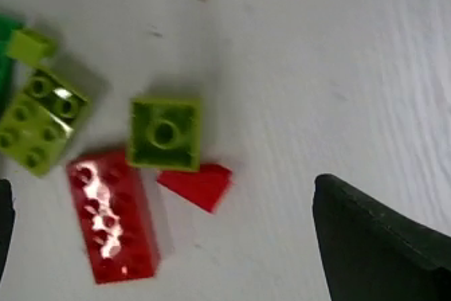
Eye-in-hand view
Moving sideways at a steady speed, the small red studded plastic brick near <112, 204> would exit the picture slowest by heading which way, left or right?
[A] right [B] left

[A]

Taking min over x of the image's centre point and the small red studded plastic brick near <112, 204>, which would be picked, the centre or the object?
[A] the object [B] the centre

[A]

